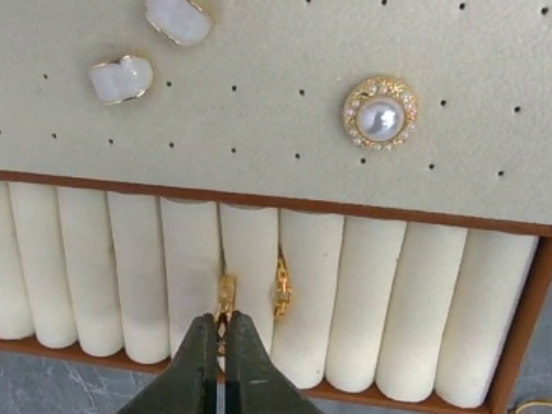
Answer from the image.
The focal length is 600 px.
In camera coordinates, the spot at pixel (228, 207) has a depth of 5.7 inches.
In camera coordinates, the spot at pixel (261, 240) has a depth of 5.8 inches.
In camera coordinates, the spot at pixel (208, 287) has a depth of 6.1 inches.
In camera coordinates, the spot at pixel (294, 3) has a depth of 4.7 inches.
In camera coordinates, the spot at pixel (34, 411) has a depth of 8.8 inches.
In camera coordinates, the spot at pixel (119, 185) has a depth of 5.7 inches.
